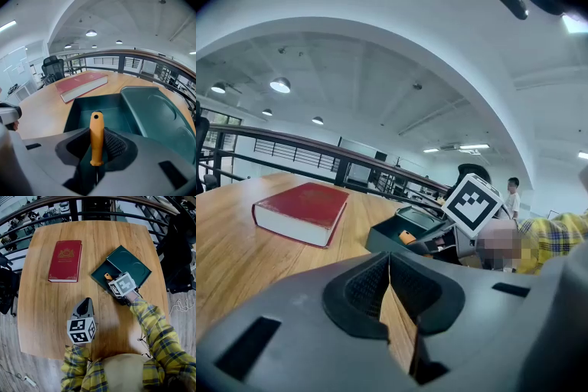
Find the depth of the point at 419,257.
Maybe 9.6cm.
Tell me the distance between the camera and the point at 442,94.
The camera is 234.3cm from the point at 442,94.
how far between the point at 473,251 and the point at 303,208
32.3cm or so.
